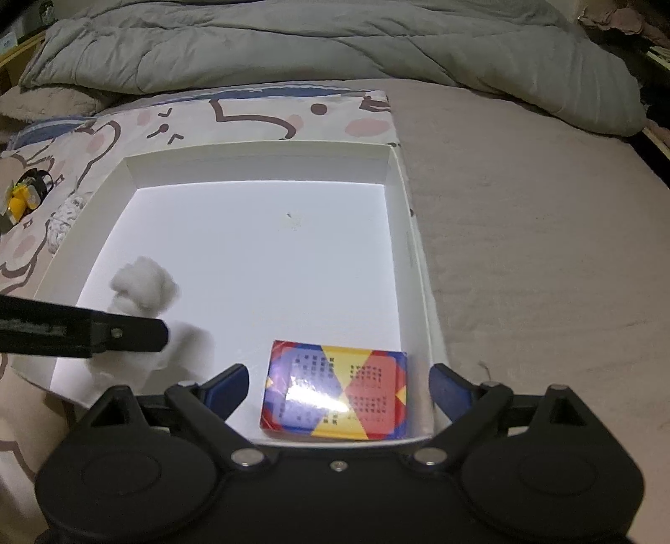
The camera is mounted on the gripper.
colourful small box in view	1
